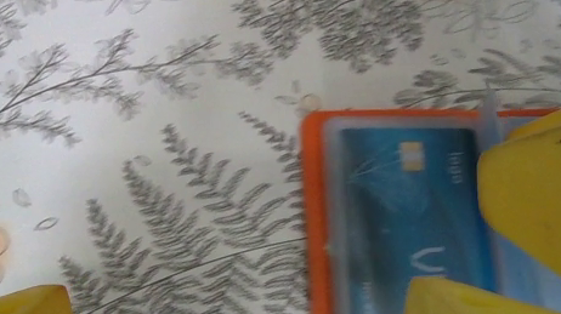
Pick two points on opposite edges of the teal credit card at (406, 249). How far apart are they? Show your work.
True span ≈ 5.3 cm
Opposite edges: (347, 254), (487, 243)
Span in pixels = sqrt((487 - 347)^2 + (254 - 243)^2) = 140 px
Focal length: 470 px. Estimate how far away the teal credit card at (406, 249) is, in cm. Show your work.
Distance = focal length * true span / span in pixels = 470 * 5.3 / 140 = 17.8 cm
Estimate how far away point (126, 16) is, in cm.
18.2
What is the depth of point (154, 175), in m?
0.171
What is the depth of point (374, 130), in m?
0.176
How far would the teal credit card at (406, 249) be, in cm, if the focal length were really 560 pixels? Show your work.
Distance = focal length * true span / span in pixels = 560 * 5.3 / 140 = 21.2 cm
